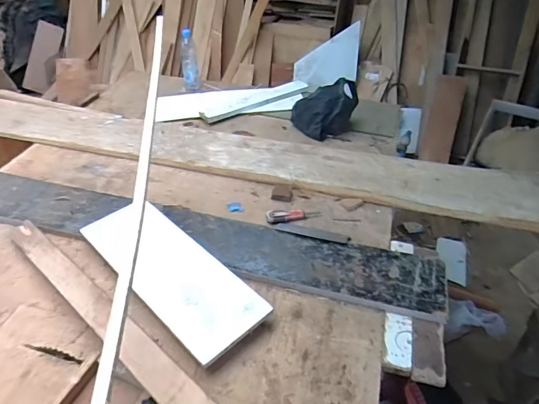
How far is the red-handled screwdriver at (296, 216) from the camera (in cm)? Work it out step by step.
Edges: (265, 217), (321, 213)
Actual size across the line of sight ≈ 15.3 cm
Size in pixels = √((321 - 265)² + (217 - 213)²) = 56 px
Focal length ≈ 420 px
Depth = focal length · actual size / size in pixels = 420 · 15.3 / 56 = 114.8 cm
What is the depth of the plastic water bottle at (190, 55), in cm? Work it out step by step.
Edges: (183, 28), (193, 91)
Actual size across the line of sight ≈ 26.4 cm
Size in pixels = √((193 - 183)² + (91 - 28)²) = 64 px
Depth = focal length · actual size / size in pixels = 420 · 26.4 / 64 = 173.2 cm
